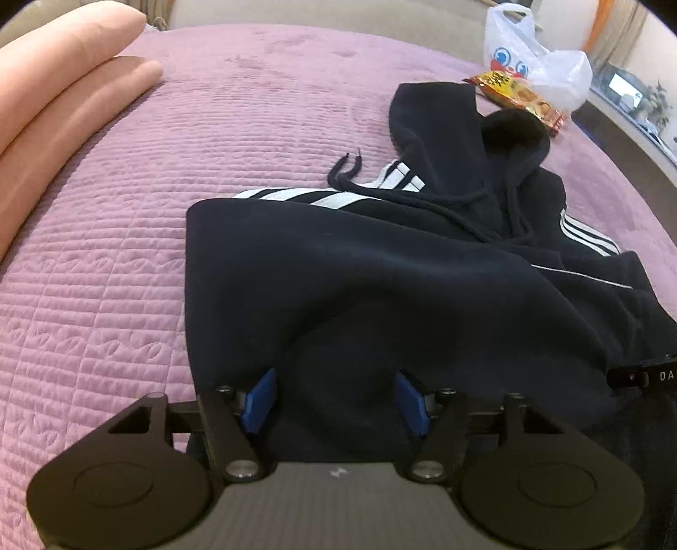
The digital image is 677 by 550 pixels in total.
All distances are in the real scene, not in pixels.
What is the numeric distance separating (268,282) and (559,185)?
35.5 cm

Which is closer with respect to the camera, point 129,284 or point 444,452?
point 444,452

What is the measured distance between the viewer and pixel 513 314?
0.528 ft

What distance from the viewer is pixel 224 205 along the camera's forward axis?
0.18 meters

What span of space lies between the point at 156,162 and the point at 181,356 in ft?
0.73

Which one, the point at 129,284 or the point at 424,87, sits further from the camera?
the point at 424,87

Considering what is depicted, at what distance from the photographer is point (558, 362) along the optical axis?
0.533 ft

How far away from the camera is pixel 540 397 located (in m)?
0.15

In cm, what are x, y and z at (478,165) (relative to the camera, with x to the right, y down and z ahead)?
(15.0, -13.8, 28.4)

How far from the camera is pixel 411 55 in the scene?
0.71m

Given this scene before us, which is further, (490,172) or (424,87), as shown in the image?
(424,87)

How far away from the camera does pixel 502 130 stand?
1.061ft

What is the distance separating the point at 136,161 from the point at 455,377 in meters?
0.36

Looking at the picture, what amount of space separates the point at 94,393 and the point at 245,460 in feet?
0.51

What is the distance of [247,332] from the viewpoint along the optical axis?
0.468ft

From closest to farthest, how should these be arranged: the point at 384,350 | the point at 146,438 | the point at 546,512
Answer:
the point at 546,512 → the point at 146,438 → the point at 384,350

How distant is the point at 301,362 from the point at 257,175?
0.663ft

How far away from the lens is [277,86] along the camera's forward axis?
41.0 cm

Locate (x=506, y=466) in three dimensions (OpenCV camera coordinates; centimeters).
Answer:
(3.7, 3.7, 5.4)

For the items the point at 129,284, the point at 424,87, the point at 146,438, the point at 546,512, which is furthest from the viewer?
the point at 424,87

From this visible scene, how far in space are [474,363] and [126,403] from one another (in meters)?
0.20

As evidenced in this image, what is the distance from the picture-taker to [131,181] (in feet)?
0.82

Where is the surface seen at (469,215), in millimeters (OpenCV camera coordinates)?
(119, -72, 254)
